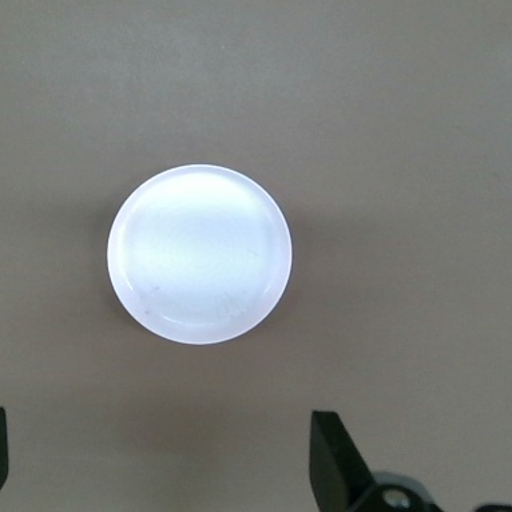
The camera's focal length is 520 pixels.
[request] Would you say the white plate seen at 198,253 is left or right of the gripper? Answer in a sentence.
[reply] With the gripper as reference, the white plate seen at 198,253 sits to the right.
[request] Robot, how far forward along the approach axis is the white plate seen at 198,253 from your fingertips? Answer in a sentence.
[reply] The along-axis distance from the fingertips to the white plate seen at 198,253 works out to 0.37 meters.
